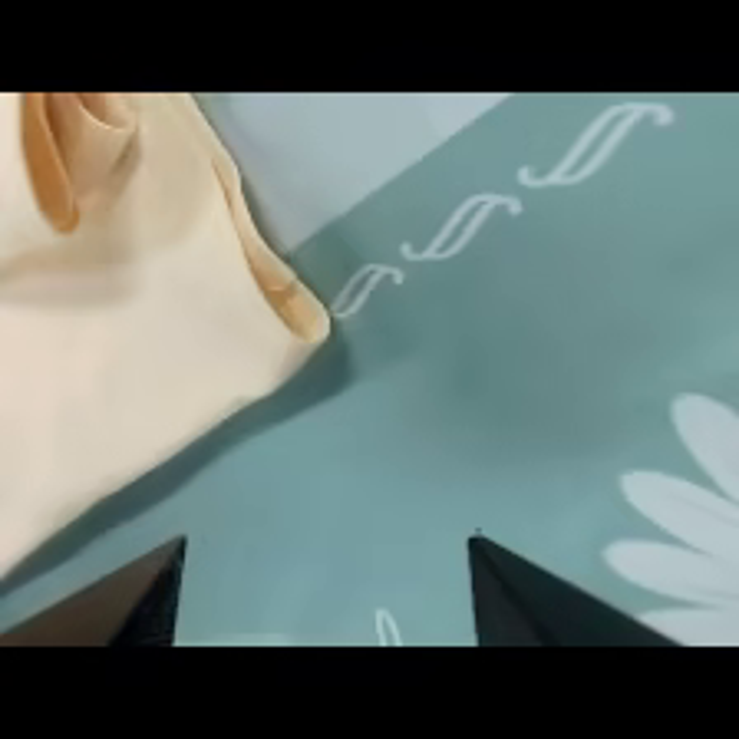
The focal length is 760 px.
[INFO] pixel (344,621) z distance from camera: 262 mm
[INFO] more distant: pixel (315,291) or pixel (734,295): pixel (315,291)
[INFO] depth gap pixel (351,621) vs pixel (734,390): 87 mm
